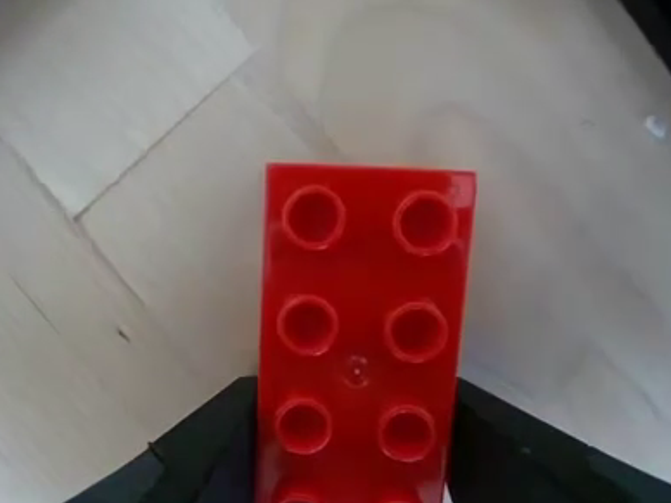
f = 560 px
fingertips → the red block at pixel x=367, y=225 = 4 centimetres.
